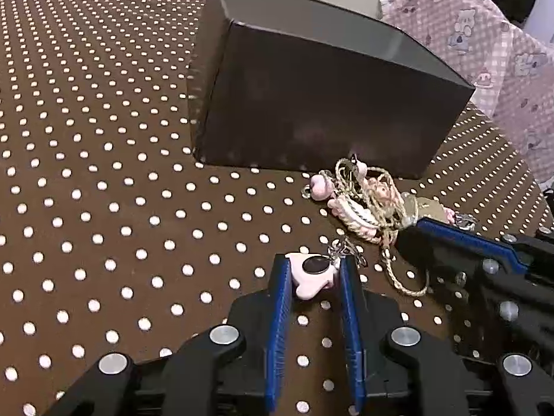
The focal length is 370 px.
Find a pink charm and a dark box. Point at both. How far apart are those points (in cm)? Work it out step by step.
Pink charm: pixel (310, 275), depth ≈ 12.3 cm
Dark box: pixel (313, 94), depth ≈ 15.5 cm
Difference in the image plane ≈ 6.9 cm
Depth difference = 15.5 - 12.3 = 3.2 cm
Straight-line distance = sqrt(difference in the image plane^2 + depth difference^2) = sqrt(6.9^2 + 3.2^2) = 7.6 cm
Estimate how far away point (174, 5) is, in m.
0.32
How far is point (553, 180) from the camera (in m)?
1.08
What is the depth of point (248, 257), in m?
0.13
